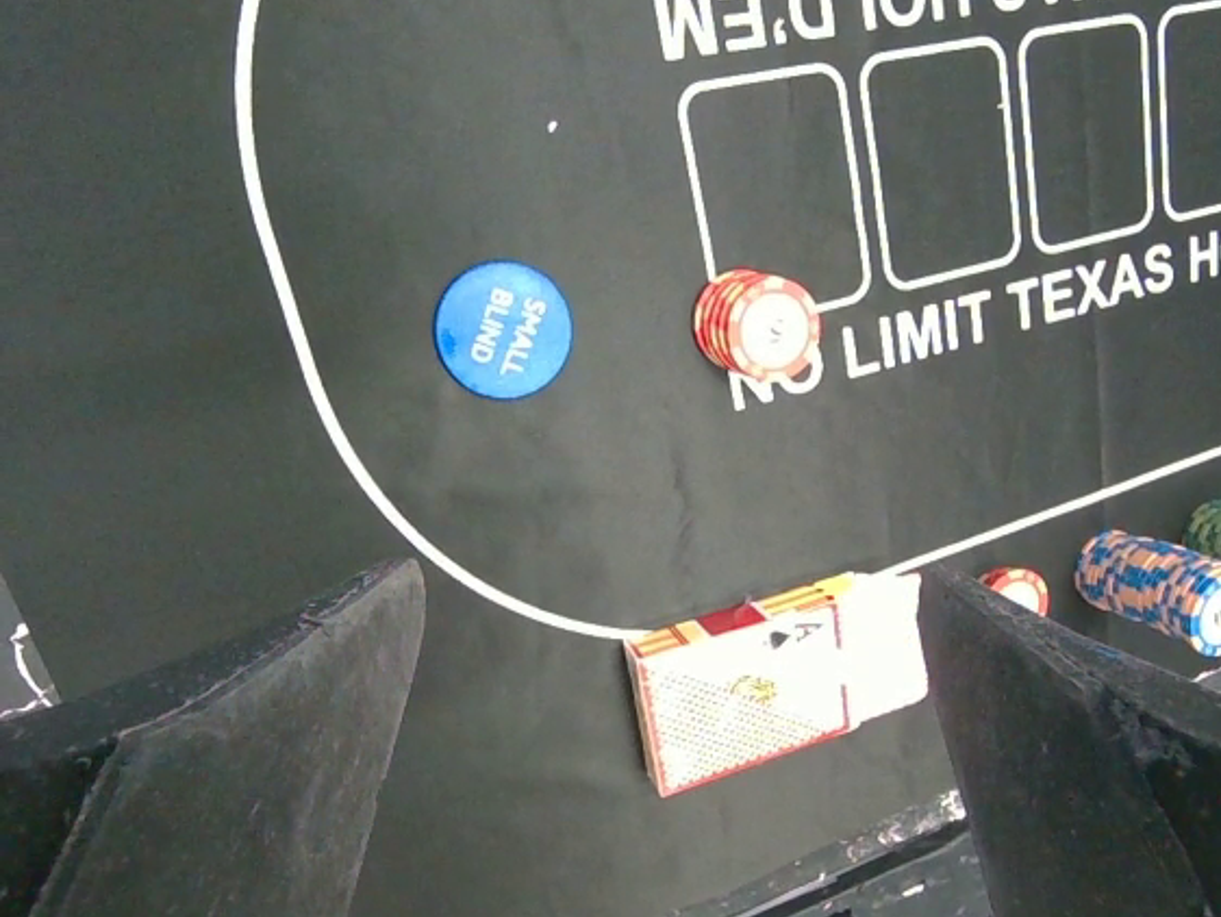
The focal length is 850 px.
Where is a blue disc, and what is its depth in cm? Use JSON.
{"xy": [505, 331], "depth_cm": 30.8}
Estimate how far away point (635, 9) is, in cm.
30.3
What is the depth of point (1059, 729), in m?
0.095
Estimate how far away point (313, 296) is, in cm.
28.8
